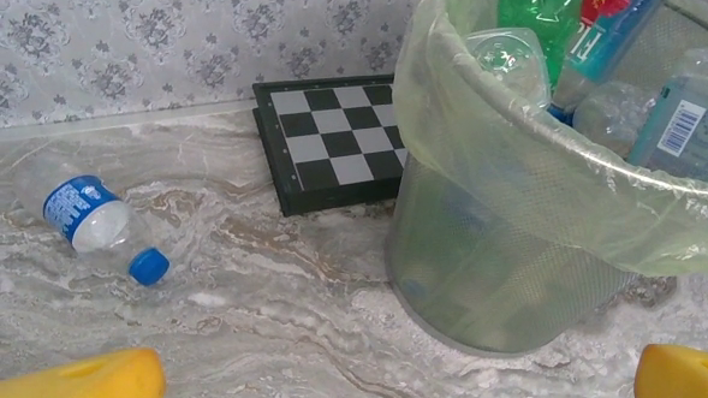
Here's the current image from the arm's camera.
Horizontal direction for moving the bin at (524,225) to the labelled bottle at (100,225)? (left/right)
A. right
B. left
B.
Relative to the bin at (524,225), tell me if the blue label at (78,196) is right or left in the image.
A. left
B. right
A.
